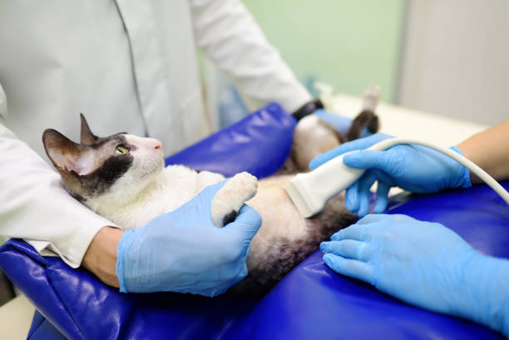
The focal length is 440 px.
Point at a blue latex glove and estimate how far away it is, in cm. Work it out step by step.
Position in the image: (396, 172)
Edge pixels: (309, 167), (469, 173)
Size in the image = sqrt((469 - 309)**2 + (173 - 167)**2) = 160 px
True size ~ 18.0 cm
Distance from the camera = focal length * true size / size in the image = 440 * 18.0 / 160 = 49.5 cm
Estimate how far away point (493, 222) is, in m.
0.437
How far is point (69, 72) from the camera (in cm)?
52.2
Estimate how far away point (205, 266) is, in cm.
41.4
